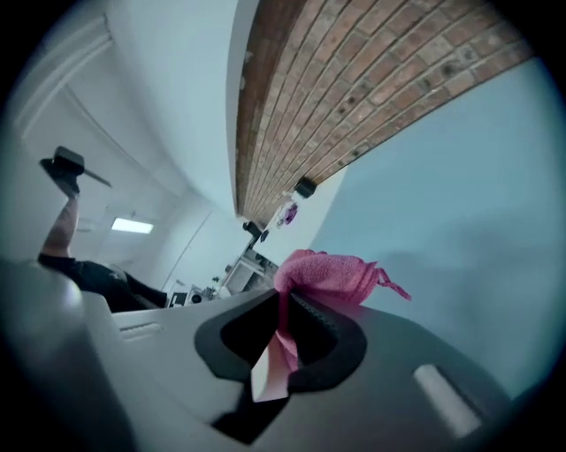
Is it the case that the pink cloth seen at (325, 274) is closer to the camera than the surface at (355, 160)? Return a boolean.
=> true
